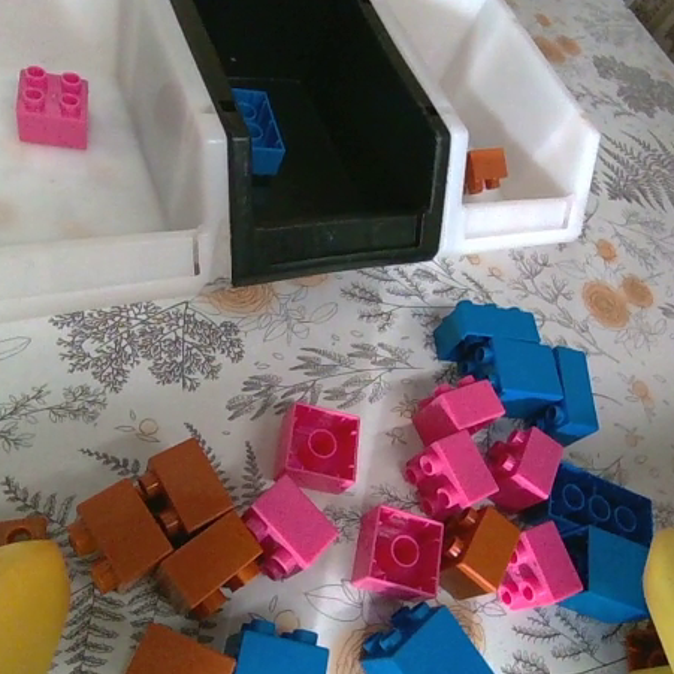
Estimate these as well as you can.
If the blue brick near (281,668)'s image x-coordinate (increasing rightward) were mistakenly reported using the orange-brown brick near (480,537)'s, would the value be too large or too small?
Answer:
too large
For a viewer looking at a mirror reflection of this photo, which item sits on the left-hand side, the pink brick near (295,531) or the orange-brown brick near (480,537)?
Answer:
the orange-brown brick
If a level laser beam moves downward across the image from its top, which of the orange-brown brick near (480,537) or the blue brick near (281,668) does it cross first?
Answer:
the orange-brown brick
